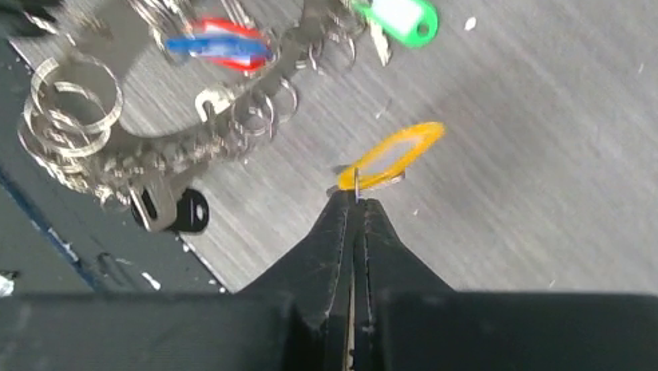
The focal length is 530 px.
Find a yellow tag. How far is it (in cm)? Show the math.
Position in the image: (387, 160)
Opposite edges: (381, 142), (402, 171)
Size in pixels = sqrt((402 - 381)**2 + (171 - 142)**2) = 36 px
Real size ~ 1.8 cm
Distance from the camera = focal length * real size / size in pixels = 530 * 1.8 / 36 = 26.5 cm
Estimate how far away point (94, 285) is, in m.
0.298
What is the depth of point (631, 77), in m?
0.242
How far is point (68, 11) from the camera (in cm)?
28.4
